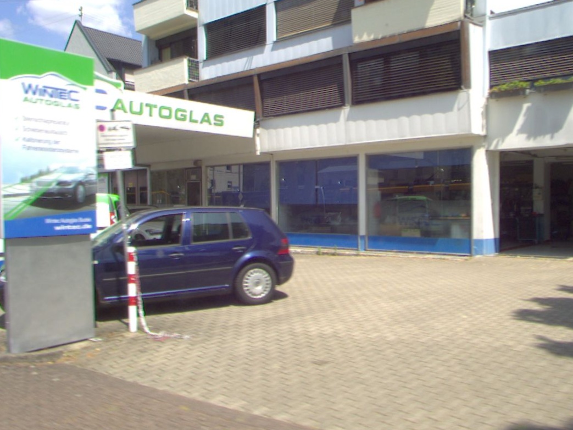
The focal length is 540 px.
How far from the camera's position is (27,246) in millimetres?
5704

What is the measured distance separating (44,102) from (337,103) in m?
11.1

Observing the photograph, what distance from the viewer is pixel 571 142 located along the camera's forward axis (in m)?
12.1

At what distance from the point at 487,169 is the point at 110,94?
31.9 ft

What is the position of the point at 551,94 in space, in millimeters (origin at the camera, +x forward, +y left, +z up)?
(12454, -6325, 2770)

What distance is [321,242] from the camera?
1729 centimetres

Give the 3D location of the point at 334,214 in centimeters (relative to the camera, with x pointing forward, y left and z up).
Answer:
(1723, -157, 1)

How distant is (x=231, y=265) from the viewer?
25.4ft

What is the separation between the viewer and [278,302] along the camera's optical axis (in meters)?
8.00

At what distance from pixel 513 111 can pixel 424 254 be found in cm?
419

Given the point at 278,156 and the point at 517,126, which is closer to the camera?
the point at 517,126

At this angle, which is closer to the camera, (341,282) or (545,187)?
(341,282)

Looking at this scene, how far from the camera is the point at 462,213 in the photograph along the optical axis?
14.1 metres

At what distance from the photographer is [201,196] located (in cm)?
2525

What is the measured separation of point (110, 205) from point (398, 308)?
7.17 m

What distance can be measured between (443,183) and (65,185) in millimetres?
16206

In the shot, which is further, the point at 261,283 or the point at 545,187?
the point at 545,187

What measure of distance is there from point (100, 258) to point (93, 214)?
1015mm

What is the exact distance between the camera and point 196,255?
297 inches

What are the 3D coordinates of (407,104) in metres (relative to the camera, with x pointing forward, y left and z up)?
(14.22, -3.25, 2.83)

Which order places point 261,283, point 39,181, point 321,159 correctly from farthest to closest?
point 321,159 > point 261,283 > point 39,181

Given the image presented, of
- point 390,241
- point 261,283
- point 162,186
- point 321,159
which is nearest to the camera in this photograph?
point 261,283

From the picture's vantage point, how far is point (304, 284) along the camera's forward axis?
32.2 ft
